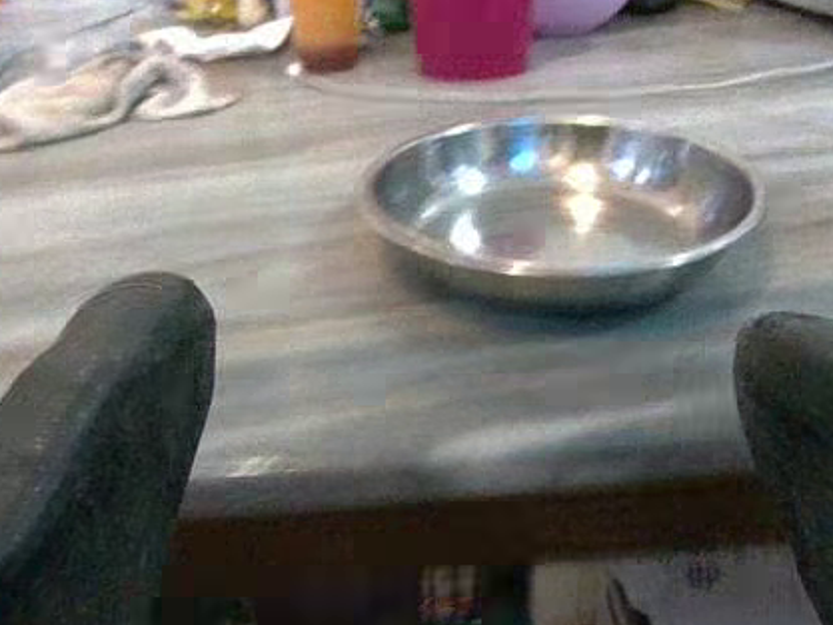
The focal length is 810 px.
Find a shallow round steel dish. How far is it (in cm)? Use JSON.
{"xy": [560, 206], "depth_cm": 35.0}
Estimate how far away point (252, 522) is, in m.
0.236
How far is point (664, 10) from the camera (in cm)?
73.3
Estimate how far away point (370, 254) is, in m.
0.336
